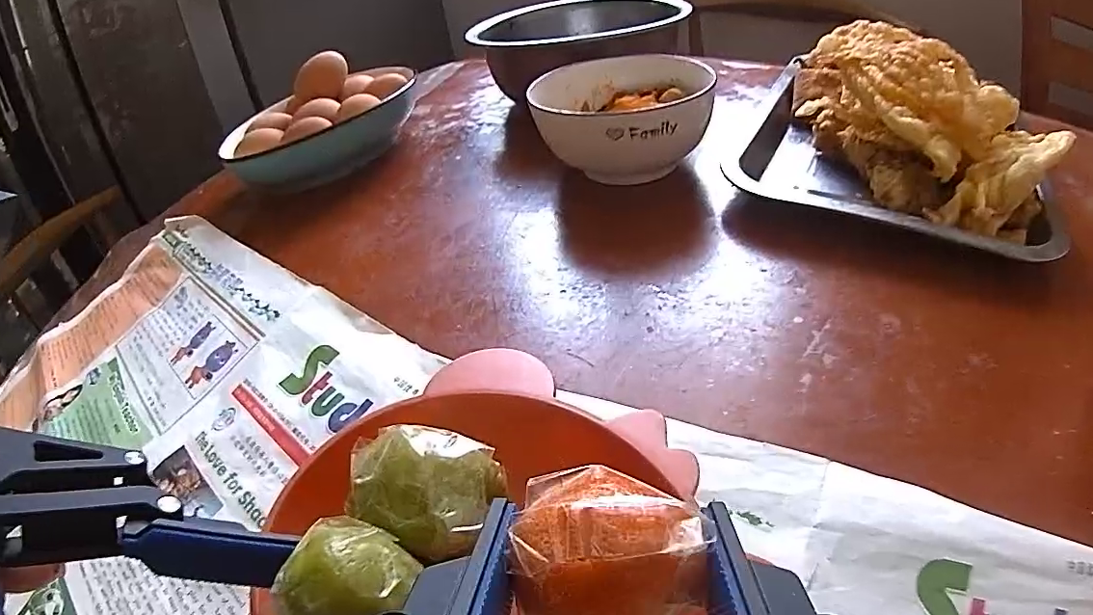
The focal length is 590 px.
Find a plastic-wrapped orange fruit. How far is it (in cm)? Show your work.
Position in the image: (605, 553)
Opposite edges: (512, 530), (688, 604)
Size in the image = √((688 - 512)² + (604 - 530)²) = 191 px
Actual size ≈ 3.5 cm
Distance from the camera = focal length × actual size / size in the image = 590 × 3.5 / 191 = 10.8 cm
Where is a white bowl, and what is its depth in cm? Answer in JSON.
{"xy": [622, 148], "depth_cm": 30.8}
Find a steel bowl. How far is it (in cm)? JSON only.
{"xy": [590, 40], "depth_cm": 36.5}
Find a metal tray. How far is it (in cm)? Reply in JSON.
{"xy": [777, 166], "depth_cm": 34.7}
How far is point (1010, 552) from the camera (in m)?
0.15
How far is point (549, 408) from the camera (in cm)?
19.3
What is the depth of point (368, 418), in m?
0.20
